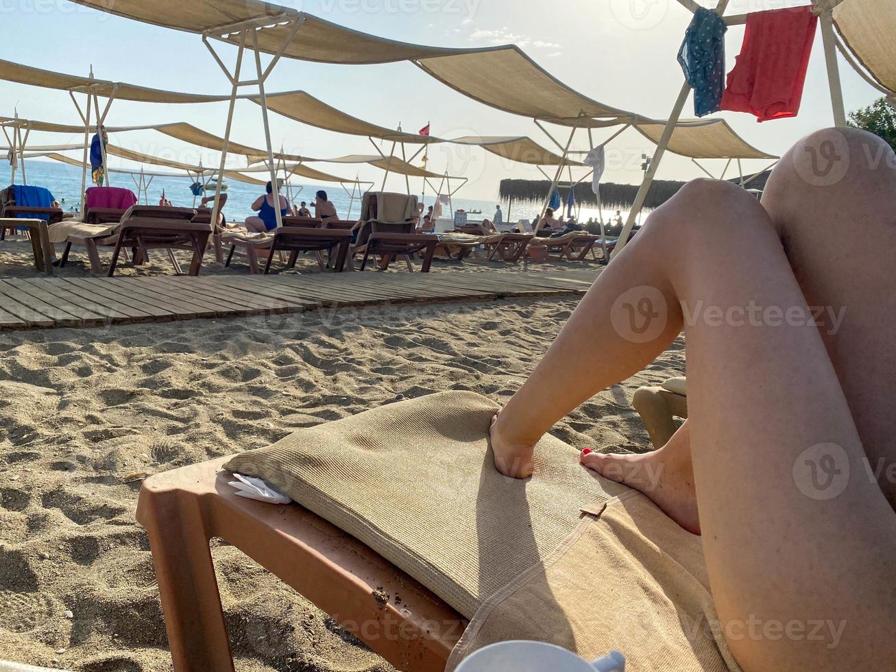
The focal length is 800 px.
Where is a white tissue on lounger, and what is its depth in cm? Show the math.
Pixel: (257, 490)
Endpoints: (230, 481), (291, 502)
Size in pixels = sqrt((291 - 230)^2 + (502 - 481)^2) = 65 px
True size: about 8.2 cm
Depth = focal length * true size / size in pixels = 800 * 8.2 / 65 = 100.9 cm
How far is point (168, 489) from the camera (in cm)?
101.4
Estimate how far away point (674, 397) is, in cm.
153.3
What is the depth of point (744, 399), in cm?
89.0
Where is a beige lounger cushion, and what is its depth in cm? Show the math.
Pixel: (432, 492)
Endpoints: (232, 459), (576, 524)
Size in pixels = sqrt((576 - 232)^2 + (524 - 459)^2) = 350 px
True size: about 46.7 cm
Depth = focal length * true size / size in pixels = 800 * 46.7 / 350 = 106.7 cm
